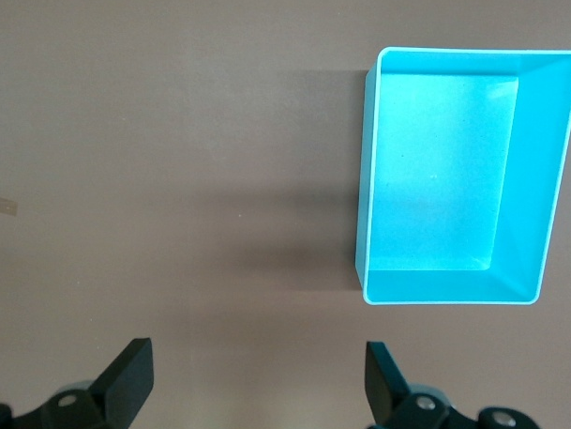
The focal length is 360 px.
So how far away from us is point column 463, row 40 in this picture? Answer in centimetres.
51.0 centimetres.
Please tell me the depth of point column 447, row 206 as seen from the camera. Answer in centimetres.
55.8 centimetres.
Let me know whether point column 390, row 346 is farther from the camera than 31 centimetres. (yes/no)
Yes.
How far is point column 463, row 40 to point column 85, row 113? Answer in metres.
0.549 metres.
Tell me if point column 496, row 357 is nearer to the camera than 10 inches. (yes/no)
No.
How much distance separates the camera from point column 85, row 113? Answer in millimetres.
521 millimetres.
